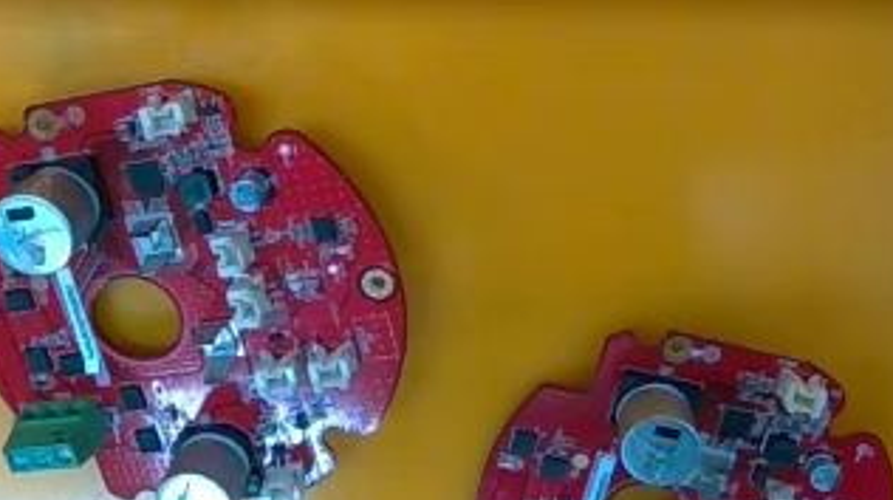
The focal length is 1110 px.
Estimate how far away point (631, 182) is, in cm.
22.4
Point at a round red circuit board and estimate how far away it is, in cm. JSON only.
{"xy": [303, 312], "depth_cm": 21.8}
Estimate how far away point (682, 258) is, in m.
0.232
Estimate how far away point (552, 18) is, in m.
0.211
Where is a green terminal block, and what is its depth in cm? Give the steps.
Pixel: (40, 439)
Edge pixels: (5, 441), (109, 428)
Size in pixels = sqrt((109 - 5)^2 + (441 - 428)^2) = 105 px
Actual size: about 2.1 cm
Depth = focal length * actual size / size in pixels = 1110 * 2.1 / 105 = 22.2 cm
